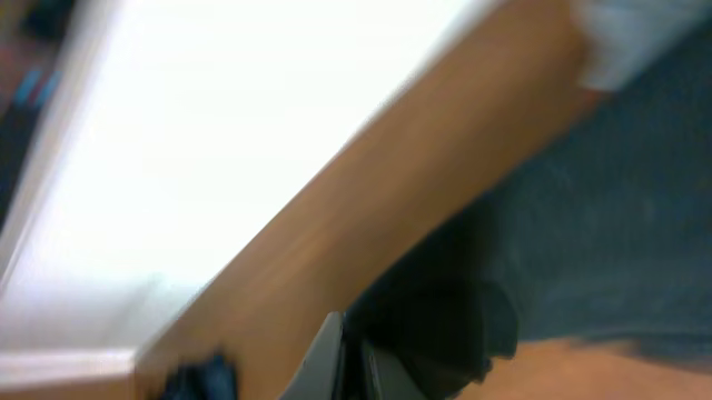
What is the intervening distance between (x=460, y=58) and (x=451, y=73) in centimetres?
2.5

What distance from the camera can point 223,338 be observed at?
76.8 centimetres

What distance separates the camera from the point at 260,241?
2.504 feet

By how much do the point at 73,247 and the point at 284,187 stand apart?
1.303 ft

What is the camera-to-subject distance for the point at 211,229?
0.73 meters

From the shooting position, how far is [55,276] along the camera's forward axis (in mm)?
706

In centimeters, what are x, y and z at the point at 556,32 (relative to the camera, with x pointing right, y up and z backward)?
(24.5, 20.0, -43.1)

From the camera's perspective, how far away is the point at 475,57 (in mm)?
503

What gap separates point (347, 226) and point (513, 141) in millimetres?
281

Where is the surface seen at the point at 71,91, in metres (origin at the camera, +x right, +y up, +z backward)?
(-0.346, 0.133, -0.440)

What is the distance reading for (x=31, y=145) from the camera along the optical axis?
491 mm

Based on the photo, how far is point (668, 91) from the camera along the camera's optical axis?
325mm

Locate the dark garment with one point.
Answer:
(579, 256)

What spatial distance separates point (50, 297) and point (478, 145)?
2.937 feet

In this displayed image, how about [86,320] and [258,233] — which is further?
[86,320]

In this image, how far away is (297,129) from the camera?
593 millimetres

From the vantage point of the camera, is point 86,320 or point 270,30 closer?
point 270,30

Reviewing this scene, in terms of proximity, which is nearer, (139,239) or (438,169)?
(438,169)
